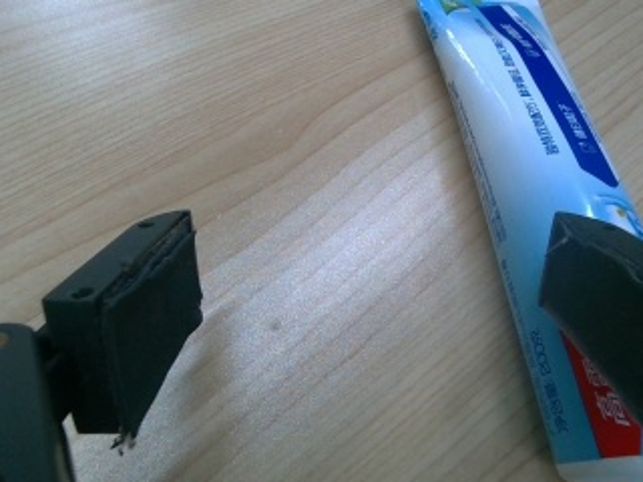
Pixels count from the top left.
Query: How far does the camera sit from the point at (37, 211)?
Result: 13.5 centimetres.
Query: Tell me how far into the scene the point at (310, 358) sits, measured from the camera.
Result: 12.0 centimetres.
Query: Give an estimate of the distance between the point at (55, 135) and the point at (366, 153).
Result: 10.4 centimetres.
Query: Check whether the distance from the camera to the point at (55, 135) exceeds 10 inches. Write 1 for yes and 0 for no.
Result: 0
